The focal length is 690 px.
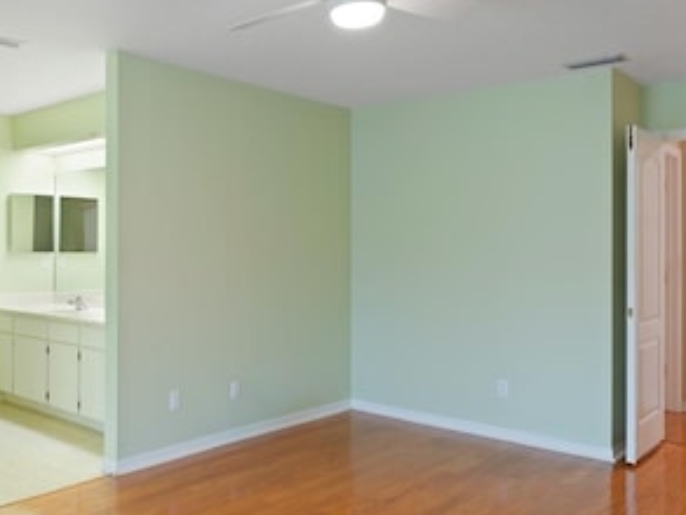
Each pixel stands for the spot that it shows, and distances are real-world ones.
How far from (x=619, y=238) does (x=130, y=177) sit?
3.12 m

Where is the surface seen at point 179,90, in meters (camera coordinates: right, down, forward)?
(-1.06, -1.07, 4.30)

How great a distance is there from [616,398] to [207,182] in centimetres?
298

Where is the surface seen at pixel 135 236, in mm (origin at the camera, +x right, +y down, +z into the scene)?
(-1264, -128, 4036)

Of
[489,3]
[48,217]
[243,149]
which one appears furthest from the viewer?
[48,217]

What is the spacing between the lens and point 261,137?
495 centimetres

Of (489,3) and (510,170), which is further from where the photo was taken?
(510,170)

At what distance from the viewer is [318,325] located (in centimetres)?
549

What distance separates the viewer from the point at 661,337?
17.1 feet

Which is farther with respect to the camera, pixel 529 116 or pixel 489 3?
pixel 529 116

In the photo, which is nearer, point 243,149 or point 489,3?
point 489,3

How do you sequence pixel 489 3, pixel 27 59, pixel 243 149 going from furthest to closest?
pixel 243 149
pixel 27 59
pixel 489 3

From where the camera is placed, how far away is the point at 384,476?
4.20 metres

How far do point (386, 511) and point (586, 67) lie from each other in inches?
115

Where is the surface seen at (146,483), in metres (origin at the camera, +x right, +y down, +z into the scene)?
(-1.13, 1.28, 3.85)

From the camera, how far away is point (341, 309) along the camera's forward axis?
5736mm

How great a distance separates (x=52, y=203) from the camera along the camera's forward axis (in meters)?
5.99

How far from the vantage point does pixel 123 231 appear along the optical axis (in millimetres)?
3958

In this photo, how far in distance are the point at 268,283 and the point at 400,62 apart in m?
1.79

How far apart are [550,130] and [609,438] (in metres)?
2.01

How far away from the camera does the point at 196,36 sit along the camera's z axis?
3.68m

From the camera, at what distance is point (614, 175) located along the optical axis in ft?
15.3

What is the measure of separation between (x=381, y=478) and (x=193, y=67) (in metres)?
2.76
